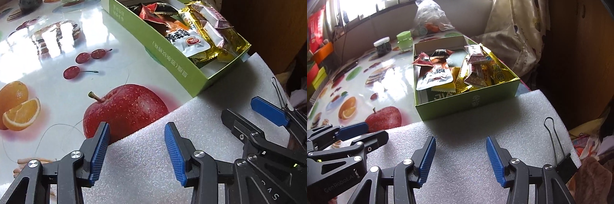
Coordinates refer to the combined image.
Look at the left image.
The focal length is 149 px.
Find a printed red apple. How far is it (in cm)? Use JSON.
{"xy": [126, 111], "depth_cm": 14.1}
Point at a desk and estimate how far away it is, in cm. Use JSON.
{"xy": [45, 61], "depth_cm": 16.6}
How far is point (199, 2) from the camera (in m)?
0.215
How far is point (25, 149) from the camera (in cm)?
10.5
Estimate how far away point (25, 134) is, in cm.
11.3
